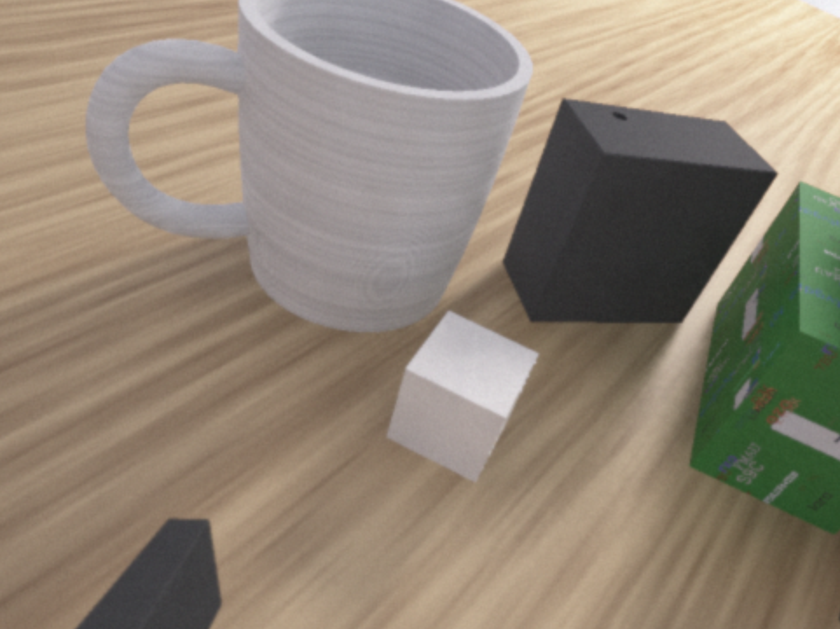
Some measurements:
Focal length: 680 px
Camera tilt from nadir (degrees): 50
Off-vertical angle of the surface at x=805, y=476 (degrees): 0
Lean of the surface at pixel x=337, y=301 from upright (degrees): 7
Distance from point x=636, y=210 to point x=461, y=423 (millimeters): 94
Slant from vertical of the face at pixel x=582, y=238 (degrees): 0
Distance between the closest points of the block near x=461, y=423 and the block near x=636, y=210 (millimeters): 48
